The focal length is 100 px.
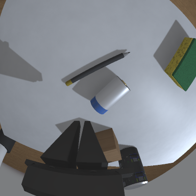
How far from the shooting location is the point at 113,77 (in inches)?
6.74

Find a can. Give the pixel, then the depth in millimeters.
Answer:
(135, 161), 223 millimeters

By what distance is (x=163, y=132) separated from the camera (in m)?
0.258

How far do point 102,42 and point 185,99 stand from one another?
9.76 inches

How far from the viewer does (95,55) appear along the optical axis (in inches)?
5.99

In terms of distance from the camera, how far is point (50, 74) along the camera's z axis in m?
0.163

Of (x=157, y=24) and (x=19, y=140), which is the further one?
(x=19, y=140)

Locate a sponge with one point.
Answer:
(186, 63)

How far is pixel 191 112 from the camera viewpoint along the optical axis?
0.751 feet

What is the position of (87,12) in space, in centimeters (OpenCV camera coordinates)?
(-1.7, -12.8, 11.7)

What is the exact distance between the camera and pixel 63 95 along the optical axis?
7.22 inches

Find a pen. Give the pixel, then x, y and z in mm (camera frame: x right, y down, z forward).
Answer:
(96,68), at (-3, -46, 154)

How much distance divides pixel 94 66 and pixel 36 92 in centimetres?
12.2

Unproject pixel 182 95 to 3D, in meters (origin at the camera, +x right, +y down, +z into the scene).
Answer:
(0.209, -0.007, 0.196)

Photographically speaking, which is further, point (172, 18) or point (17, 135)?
point (17, 135)

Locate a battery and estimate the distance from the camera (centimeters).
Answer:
(110, 95), 15.3 centimeters

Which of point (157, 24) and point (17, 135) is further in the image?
point (17, 135)

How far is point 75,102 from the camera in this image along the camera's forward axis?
0.630 ft

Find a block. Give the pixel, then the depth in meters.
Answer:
(109,145), 0.192 meters

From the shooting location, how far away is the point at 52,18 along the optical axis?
0.117 meters

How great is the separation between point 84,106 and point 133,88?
0.099m
